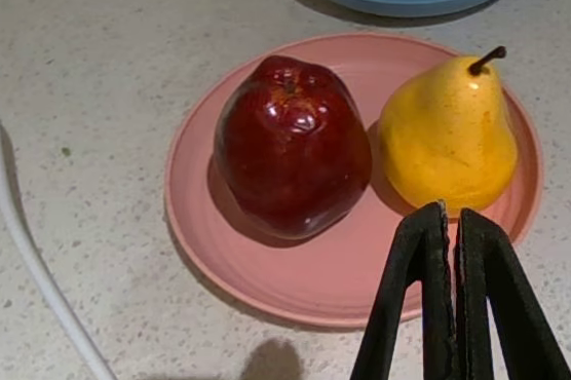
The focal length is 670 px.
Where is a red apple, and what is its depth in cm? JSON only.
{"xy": [289, 143], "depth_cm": 28.3}
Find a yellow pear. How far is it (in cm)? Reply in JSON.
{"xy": [448, 134], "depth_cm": 30.3}
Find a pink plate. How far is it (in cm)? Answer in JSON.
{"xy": [335, 282], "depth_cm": 31.3}
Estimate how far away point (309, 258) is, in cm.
32.1
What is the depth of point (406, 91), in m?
0.317
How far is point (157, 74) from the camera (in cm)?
38.4
